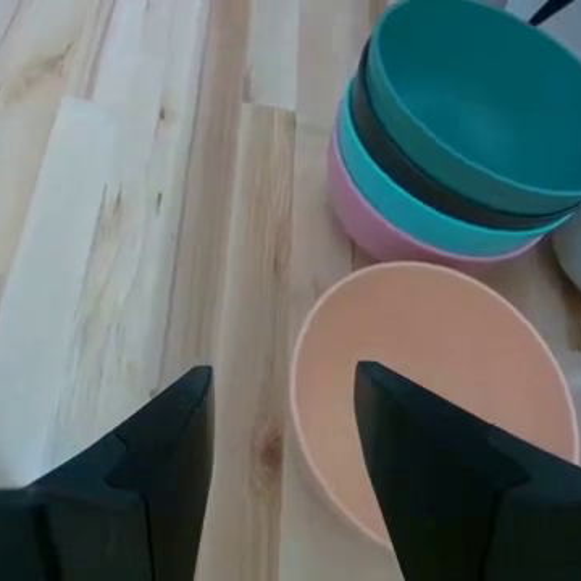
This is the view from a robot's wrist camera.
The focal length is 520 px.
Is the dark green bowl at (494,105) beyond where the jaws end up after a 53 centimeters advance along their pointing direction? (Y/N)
N
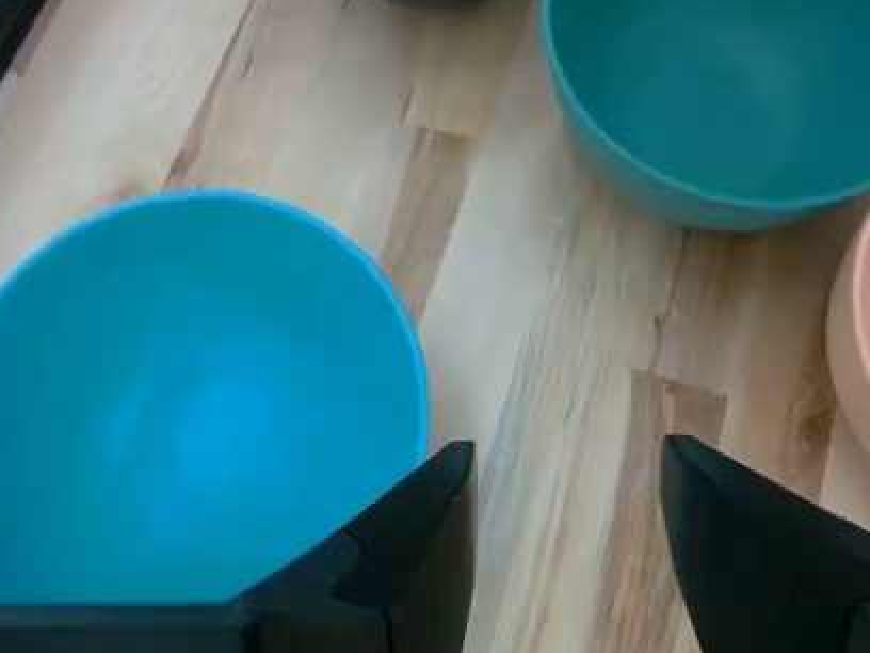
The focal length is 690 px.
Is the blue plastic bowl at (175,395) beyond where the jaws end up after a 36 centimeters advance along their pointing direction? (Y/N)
N
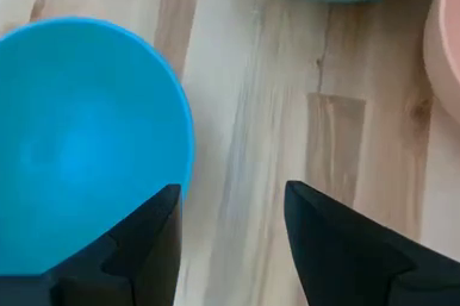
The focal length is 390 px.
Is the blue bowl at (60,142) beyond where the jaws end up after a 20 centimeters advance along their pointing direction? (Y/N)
N
